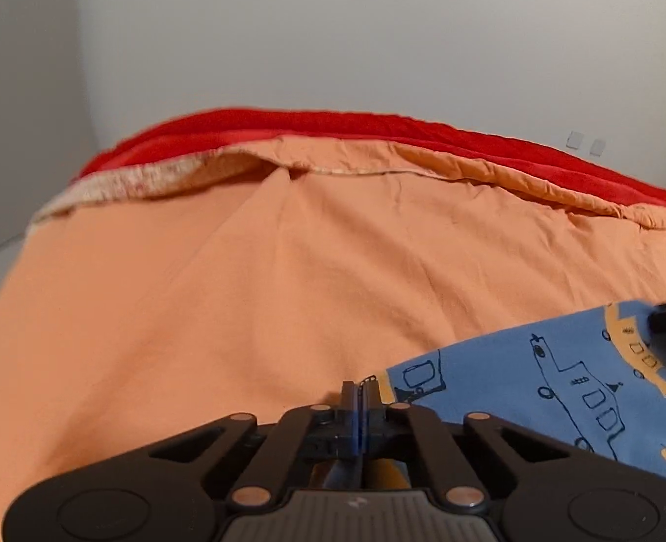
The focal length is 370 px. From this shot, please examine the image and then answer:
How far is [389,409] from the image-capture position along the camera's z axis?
101mm

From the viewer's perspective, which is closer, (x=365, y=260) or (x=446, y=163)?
(x=365, y=260)

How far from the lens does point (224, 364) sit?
0.546 ft

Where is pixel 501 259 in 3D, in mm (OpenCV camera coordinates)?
(121, -10, 242)

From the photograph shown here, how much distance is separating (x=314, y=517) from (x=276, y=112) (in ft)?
1.249

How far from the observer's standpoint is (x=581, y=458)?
58 mm

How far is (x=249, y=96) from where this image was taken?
1.114 meters

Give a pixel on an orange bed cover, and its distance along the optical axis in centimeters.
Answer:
(257, 282), 20.2 centimeters

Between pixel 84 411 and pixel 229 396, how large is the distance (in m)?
0.076

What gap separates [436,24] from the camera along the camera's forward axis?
0.978 meters

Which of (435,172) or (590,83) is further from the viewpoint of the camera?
(590,83)

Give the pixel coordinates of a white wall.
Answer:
[355,36]

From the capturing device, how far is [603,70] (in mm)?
1052

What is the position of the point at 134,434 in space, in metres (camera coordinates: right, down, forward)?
(-0.091, 0.071, 0.134)

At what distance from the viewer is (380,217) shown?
25.8cm

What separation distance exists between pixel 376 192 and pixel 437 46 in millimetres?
1080

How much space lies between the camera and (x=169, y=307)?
0.184 m

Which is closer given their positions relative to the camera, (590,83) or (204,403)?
(204,403)

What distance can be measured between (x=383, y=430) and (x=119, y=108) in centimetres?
139.8
